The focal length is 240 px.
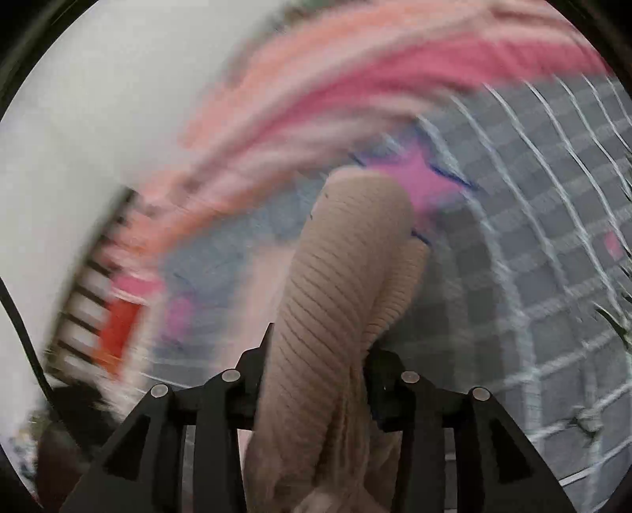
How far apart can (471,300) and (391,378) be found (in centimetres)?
10.7

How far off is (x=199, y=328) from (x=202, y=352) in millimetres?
56

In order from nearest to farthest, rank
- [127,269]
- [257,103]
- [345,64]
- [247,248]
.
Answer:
[345,64]
[257,103]
[247,248]
[127,269]

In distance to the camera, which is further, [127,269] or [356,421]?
[127,269]

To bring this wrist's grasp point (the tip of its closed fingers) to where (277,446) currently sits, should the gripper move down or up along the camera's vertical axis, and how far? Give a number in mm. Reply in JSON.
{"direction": "down", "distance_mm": 20}

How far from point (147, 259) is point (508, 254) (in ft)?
2.740

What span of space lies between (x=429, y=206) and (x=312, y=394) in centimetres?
19.6

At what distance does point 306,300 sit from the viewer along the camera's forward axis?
2.97 inches

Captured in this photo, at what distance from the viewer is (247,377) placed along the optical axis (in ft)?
0.258

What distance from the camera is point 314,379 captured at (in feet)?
0.224

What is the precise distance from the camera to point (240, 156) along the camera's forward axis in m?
0.315

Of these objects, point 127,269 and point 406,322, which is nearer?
point 406,322

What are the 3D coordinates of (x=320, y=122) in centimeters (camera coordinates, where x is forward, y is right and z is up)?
(25.2, -0.1, 17.4)

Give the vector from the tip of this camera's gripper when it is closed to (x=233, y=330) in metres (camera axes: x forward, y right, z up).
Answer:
(0.172, -0.117, -0.045)

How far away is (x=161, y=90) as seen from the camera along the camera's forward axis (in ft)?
1.525

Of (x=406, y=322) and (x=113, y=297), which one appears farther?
(x=113, y=297)

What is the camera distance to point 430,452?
4.6 cm

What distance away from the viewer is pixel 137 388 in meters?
0.410

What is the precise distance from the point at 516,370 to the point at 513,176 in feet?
0.522

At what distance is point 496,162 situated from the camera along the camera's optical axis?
16.3 cm

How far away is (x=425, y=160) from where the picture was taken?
0.209 metres

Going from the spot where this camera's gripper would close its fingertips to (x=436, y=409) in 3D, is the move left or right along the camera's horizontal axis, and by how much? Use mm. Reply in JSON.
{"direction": "right", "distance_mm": 34}

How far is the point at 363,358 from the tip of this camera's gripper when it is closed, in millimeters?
44

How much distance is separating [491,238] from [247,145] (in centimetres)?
31.6

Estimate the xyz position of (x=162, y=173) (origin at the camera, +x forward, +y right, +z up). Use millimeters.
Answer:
(472, -389, 234)

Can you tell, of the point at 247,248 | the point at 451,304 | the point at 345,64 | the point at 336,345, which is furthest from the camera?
the point at 247,248

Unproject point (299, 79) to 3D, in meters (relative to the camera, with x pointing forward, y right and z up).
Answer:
(0.217, -0.025, 0.216)
